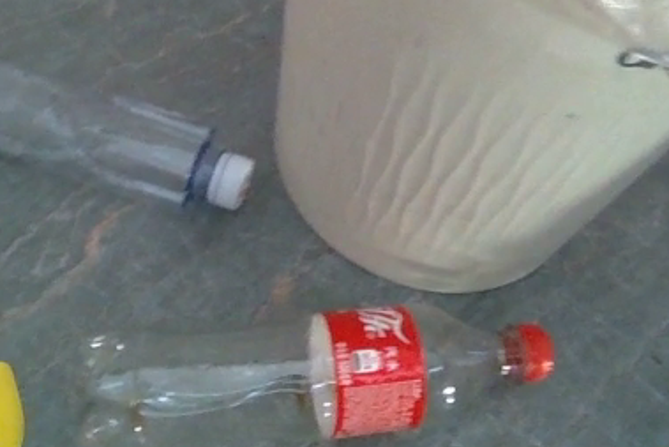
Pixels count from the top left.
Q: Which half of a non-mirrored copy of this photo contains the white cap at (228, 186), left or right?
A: Left
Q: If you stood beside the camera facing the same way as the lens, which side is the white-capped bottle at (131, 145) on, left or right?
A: Left
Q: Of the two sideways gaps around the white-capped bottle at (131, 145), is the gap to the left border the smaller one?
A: Yes
